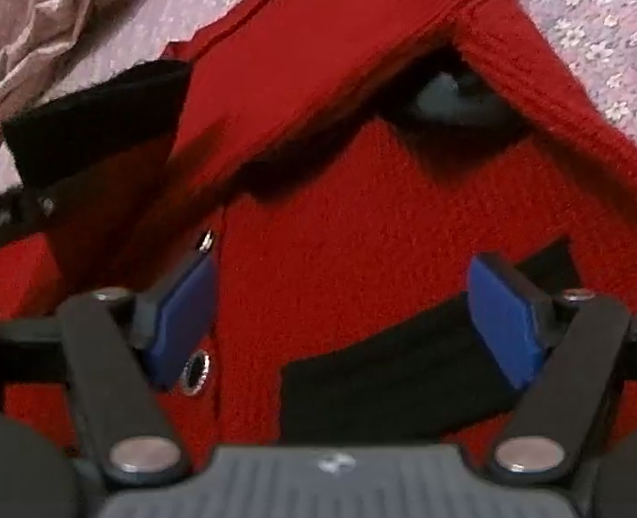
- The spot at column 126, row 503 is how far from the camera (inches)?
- about 2.2 inches
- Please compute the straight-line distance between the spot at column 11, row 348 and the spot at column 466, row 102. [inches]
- about 8.2 inches
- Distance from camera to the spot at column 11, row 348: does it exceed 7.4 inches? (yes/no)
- no
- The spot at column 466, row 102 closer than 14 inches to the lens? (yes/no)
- yes
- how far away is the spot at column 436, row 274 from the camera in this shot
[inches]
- about 9.1 inches
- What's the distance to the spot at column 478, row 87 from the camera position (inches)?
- about 9.9 inches
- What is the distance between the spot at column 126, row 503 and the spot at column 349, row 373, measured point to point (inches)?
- about 7.0 inches
